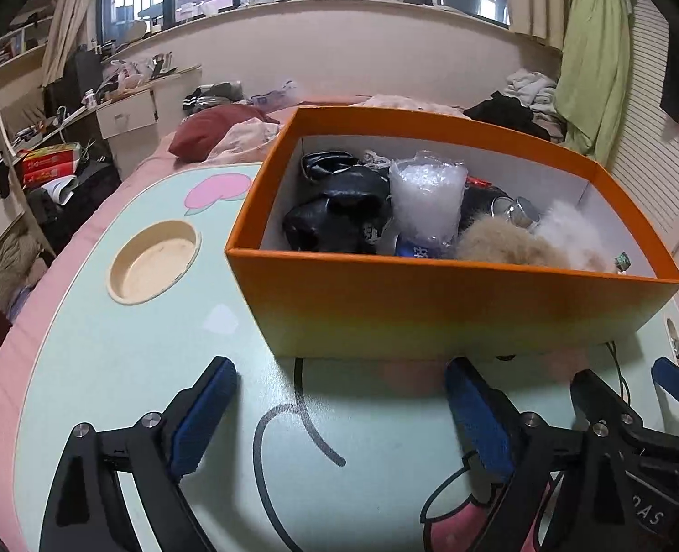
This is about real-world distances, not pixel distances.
**Any idea how far pixel [504, 346] is from pixel [547, 343]?**
28 millimetres

**Any idea how far pixel [148, 376] is from pixel [437, 316]?**
136 millimetres

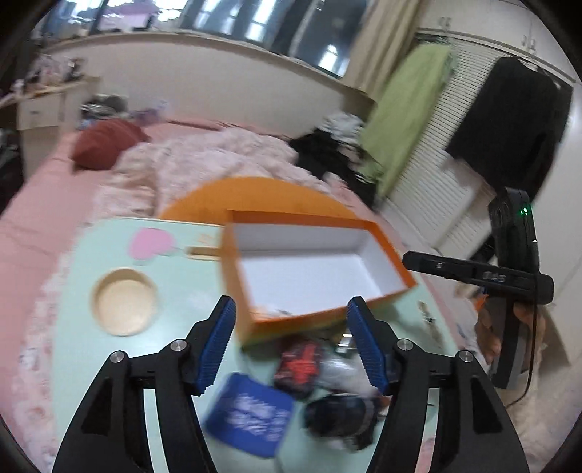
**Any idea how far pixel [322, 414] is from pixel [399, 229]?**
1239 millimetres

**Any idea how far pixel [286, 92] is from pixel [195, 106]?**
580 millimetres

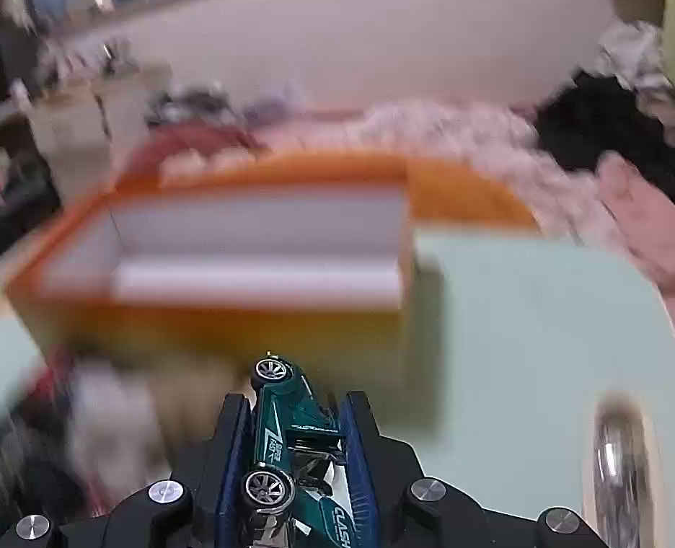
**Any idea how far pixel [58, 77] is from pixel [526, 495]?**
2032 millimetres

**Any idea how far pixel [590, 423] is from pixel [502, 18]?**
1395 millimetres

